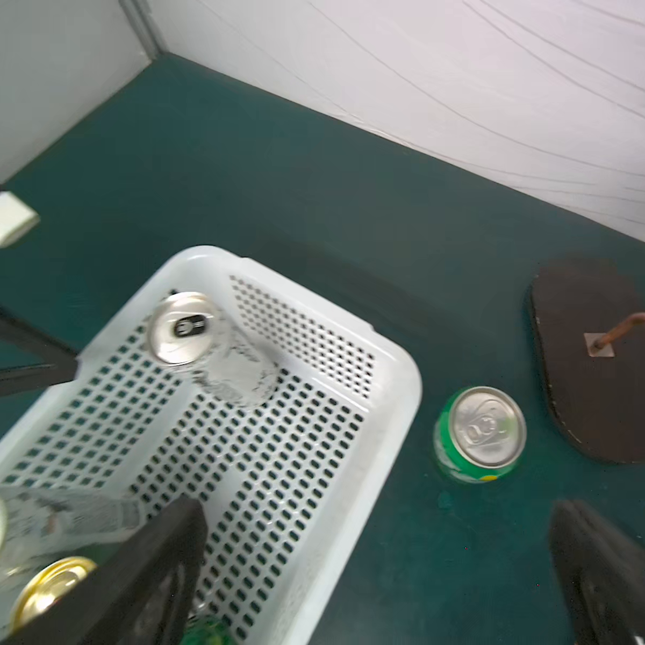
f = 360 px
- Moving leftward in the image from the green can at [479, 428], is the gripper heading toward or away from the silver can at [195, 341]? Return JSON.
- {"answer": "toward"}
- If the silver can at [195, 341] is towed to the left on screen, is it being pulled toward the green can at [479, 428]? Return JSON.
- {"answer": "no"}
